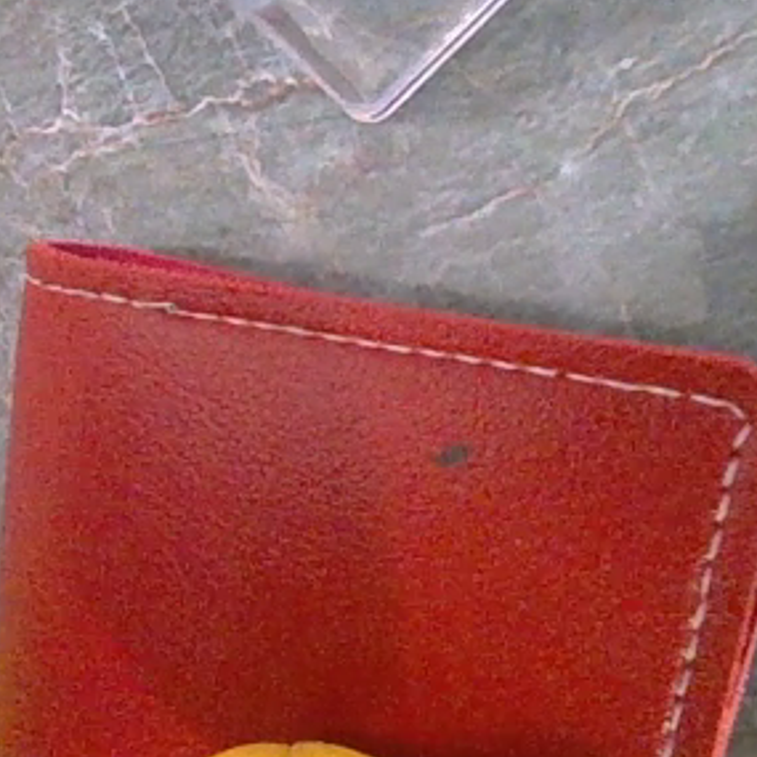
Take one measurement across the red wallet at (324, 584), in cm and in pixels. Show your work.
Actual size ~ 7.1 cm
Edges: (1, 546), (755, 637)
Apparent size = sqrt((755 - 1)**2 + (637 - 546)**2) = 759 px
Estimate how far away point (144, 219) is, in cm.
11.7
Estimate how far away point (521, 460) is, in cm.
8.5
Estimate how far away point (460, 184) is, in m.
0.100
